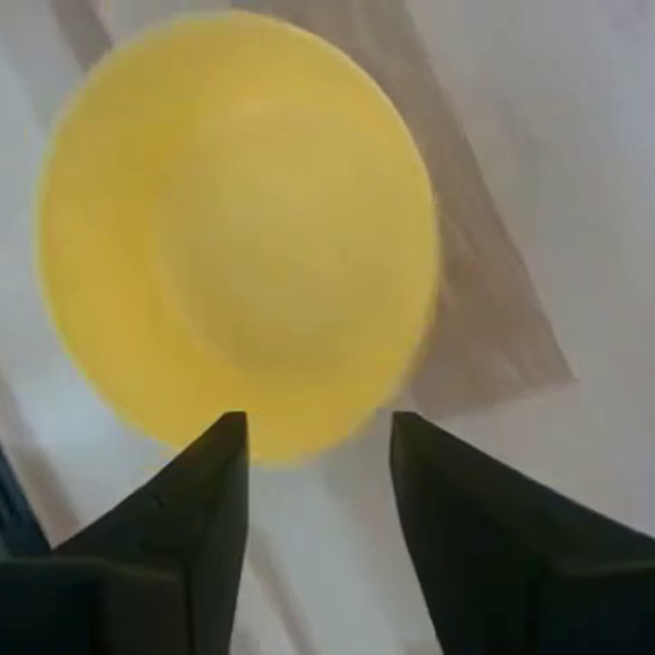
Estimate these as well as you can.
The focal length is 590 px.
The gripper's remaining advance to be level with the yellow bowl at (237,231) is 9.8 centimeters.
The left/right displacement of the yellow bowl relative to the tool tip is 1.9 centimeters to the left.
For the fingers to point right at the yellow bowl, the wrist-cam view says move up.
